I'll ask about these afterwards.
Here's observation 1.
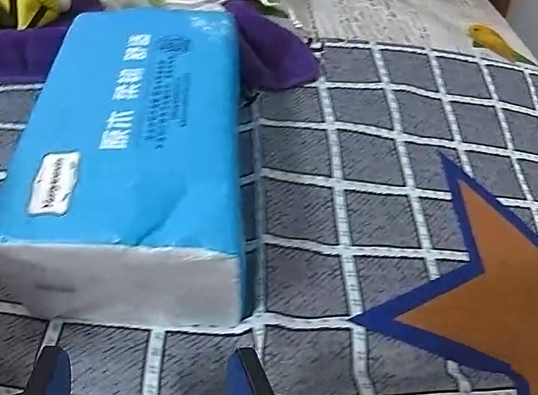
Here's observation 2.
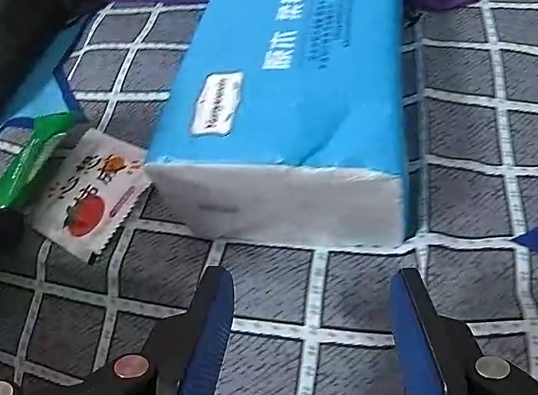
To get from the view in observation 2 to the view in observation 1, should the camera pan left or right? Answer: Right
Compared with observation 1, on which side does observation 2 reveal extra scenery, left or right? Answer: Left
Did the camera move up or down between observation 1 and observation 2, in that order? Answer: Down
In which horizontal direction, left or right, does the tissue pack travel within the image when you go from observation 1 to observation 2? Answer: Right
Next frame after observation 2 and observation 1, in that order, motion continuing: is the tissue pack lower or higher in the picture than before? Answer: Lower
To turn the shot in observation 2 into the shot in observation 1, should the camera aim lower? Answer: No
